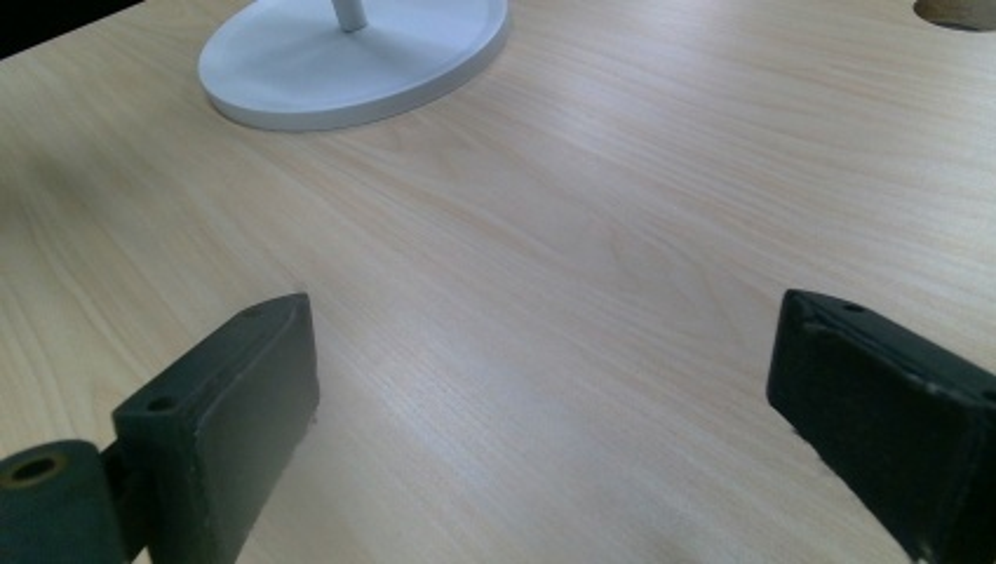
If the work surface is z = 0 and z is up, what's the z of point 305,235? 0.000 m
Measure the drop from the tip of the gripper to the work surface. 0.064 m
